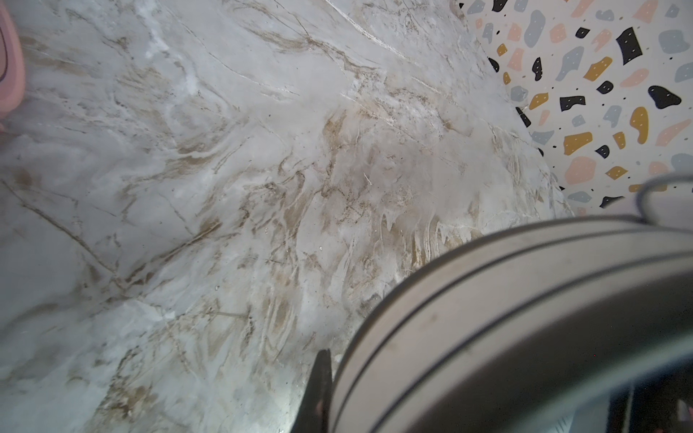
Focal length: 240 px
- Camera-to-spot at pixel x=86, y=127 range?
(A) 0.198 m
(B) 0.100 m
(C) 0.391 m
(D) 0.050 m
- A
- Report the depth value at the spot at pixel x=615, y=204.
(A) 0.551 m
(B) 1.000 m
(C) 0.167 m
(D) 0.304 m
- A
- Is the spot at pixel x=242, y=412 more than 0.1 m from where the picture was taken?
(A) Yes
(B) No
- A
